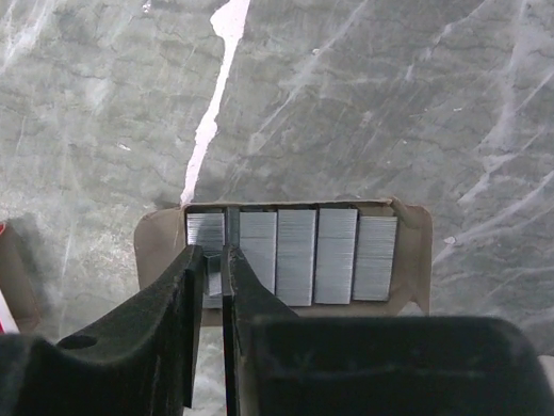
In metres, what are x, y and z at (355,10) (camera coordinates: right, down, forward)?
(0.024, -0.060, 0.143)

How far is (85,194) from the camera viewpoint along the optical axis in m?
0.15

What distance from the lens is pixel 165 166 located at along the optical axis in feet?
0.50

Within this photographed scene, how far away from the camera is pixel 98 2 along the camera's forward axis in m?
0.14

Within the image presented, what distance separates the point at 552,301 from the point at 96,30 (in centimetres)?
18.3

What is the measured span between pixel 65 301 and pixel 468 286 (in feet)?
0.48

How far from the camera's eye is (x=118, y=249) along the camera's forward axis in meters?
0.16

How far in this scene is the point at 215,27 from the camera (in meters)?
0.14

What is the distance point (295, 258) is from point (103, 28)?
98 millimetres

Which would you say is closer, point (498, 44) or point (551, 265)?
point (498, 44)

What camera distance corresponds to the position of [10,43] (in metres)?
0.14

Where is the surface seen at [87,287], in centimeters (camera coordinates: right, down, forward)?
(-6.8, 2.9, 16.1)

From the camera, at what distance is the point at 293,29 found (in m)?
0.14

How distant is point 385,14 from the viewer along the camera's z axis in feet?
0.47

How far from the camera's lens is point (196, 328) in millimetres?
132

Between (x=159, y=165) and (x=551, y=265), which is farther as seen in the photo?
(x=551, y=265)

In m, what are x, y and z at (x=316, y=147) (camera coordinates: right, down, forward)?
(0.013, -0.020, 0.154)

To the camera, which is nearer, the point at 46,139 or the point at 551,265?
the point at 46,139

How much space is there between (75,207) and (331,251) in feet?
0.30

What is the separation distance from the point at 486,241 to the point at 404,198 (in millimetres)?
34
